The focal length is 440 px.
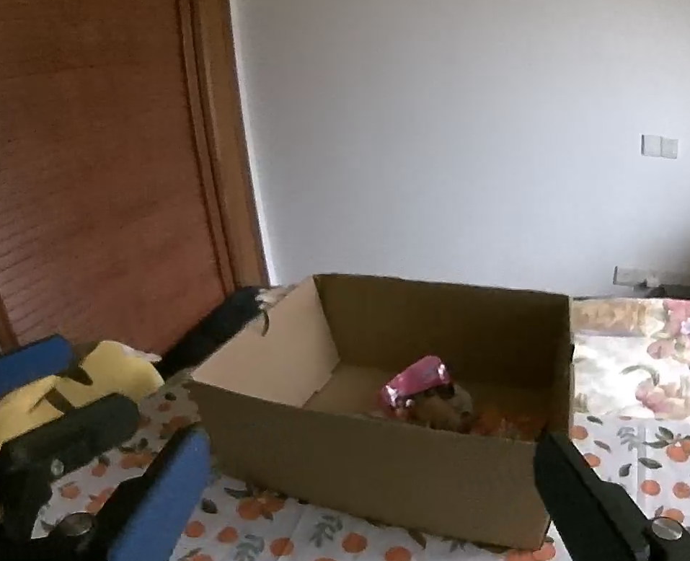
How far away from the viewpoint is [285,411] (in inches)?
12.27

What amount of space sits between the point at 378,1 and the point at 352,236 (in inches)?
45.70

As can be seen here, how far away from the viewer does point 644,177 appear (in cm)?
154.6

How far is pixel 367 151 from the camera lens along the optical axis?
6.616ft

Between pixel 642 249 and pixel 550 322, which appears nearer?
pixel 550 322

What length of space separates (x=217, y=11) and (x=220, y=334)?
1.644m

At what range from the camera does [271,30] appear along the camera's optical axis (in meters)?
1.941

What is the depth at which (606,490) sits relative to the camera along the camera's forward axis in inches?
2.93

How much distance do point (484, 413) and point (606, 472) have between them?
0.145 m

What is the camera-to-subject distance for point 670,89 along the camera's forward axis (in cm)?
135.1

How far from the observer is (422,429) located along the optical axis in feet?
0.876

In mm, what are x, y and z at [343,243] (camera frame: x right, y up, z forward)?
(-8, 189, 2258)

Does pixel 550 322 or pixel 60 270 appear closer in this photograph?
pixel 550 322

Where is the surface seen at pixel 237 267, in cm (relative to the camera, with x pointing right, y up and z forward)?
(-32.4, 4.2, 131.2)

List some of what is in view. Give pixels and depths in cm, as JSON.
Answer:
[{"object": "box", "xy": [383, 476], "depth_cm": 30.1}, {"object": "pink packet", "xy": [419, 382], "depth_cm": 43.0}]

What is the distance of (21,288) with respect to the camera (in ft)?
2.219

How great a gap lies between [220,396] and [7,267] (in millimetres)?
620

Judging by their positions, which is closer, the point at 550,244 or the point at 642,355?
the point at 642,355
